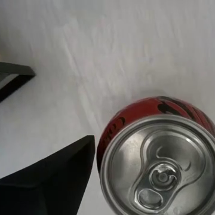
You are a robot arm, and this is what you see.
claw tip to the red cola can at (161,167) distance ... 1 in
